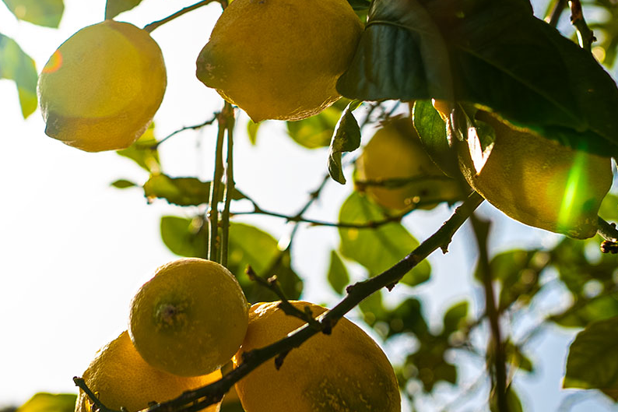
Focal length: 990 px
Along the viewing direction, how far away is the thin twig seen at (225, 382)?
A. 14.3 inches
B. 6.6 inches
A

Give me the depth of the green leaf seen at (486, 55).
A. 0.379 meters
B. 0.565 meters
A

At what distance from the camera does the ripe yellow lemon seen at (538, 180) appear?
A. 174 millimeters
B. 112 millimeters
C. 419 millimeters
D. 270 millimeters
C

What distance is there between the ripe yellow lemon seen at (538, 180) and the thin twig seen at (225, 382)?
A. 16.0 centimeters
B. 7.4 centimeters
A

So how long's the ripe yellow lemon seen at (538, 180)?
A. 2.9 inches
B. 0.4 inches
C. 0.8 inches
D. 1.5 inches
A

